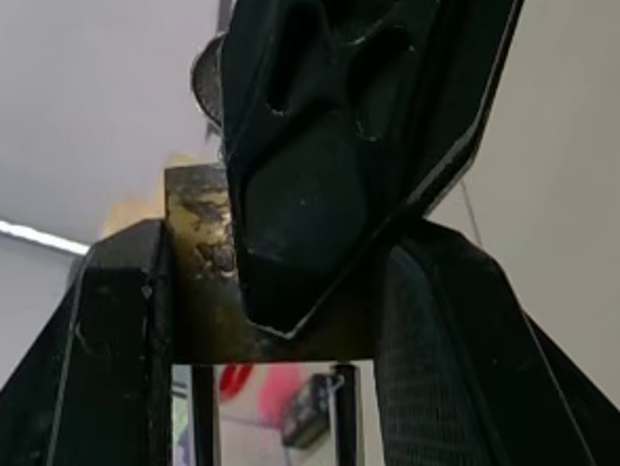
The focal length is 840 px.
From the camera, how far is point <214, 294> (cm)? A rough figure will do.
9 centimeters
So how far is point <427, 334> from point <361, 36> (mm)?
32 millimeters
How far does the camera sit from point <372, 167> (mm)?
89 millimeters
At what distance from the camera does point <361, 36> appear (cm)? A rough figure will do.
9 centimeters
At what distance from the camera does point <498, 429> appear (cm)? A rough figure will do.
7 centimeters
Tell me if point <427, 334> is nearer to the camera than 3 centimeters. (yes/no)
no
